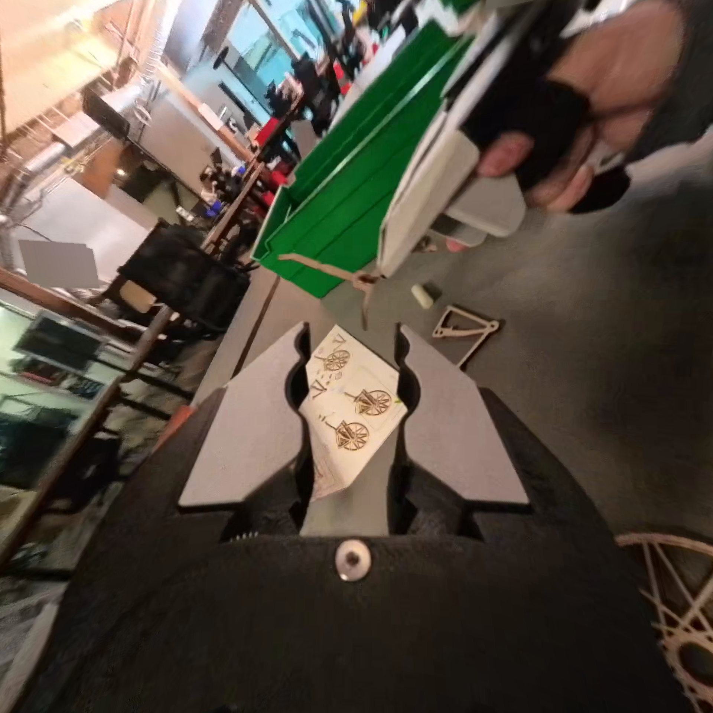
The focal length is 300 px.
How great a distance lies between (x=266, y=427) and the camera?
79 mm

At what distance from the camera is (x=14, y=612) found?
145.4 centimetres

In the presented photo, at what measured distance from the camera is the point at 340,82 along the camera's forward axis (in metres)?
2.982

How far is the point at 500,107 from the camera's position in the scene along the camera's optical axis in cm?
11.9

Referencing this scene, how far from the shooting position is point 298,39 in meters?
4.863

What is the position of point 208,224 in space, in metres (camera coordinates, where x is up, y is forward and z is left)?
(2.141, 4.864, 2.406)

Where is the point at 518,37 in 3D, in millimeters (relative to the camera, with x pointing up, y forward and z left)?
(118, 111, -60)

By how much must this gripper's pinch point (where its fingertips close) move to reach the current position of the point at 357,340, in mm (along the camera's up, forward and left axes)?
(1, 147, -1)

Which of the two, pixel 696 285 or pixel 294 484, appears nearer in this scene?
pixel 294 484

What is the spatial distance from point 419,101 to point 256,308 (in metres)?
0.451

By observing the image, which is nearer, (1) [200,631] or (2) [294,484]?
(1) [200,631]

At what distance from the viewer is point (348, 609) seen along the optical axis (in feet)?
0.146

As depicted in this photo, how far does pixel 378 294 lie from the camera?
0.315 meters

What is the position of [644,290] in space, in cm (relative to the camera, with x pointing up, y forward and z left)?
(3.3, 14.9, -14.4)

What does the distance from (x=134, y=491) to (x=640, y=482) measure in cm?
16.8

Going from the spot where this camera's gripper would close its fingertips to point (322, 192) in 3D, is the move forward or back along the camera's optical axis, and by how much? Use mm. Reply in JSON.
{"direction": "forward", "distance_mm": 140}

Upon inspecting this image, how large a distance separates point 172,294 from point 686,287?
85.49 inches

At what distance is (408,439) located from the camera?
3.03 inches

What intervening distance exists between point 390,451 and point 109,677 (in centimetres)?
17.7

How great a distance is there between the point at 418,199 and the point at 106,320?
519.5 centimetres

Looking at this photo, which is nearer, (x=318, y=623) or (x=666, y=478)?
(x=318, y=623)

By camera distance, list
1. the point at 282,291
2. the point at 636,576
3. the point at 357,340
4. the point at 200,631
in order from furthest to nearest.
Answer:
the point at 282,291
the point at 357,340
the point at 636,576
the point at 200,631

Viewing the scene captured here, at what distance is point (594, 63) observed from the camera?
122 mm

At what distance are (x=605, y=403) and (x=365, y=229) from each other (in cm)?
27.0

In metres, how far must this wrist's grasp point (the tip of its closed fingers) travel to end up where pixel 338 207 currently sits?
0.207

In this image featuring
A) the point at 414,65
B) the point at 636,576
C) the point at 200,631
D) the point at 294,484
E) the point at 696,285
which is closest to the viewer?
the point at 200,631

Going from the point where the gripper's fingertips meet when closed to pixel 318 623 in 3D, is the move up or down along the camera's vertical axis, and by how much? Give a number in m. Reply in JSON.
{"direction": "down", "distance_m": 0.054}
